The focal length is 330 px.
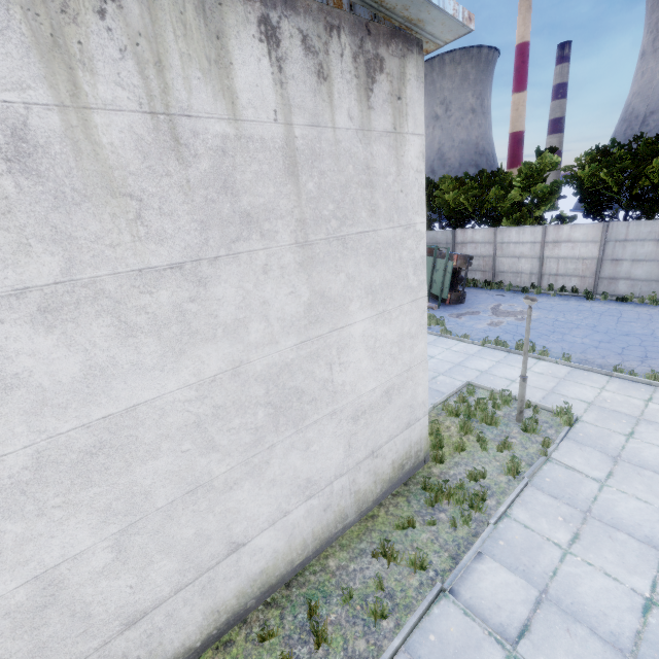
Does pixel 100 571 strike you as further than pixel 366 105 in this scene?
No

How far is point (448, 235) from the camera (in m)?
23.5

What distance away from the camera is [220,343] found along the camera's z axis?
395 cm

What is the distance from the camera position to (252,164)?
3785 millimetres

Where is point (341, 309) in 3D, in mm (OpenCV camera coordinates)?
(182, -308, 5059)

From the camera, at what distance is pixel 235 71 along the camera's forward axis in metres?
3.48

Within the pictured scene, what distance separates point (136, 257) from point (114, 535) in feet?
9.91

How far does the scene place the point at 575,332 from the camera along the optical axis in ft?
44.6

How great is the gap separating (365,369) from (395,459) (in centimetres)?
241

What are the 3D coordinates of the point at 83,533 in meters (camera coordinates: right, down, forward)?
(-2.54, 2.12, 3.41)

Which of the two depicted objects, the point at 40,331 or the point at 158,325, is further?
the point at 158,325

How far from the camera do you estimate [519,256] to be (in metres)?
20.3

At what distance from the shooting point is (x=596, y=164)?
18969mm

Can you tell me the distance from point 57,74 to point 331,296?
3506 mm

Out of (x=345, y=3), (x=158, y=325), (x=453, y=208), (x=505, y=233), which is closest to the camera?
(x=158, y=325)

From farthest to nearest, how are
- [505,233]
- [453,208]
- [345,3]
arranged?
[453,208] → [505,233] → [345,3]

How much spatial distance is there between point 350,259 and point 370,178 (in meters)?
1.24

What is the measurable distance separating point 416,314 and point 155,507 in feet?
16.4

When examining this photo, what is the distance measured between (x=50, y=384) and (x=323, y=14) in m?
5.06

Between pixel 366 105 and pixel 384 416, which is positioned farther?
pixel 384 416

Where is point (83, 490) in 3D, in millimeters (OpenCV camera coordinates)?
(-2488, 1632, 3338)

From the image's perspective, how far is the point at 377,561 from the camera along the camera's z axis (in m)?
5.60

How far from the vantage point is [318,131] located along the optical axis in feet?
13.9
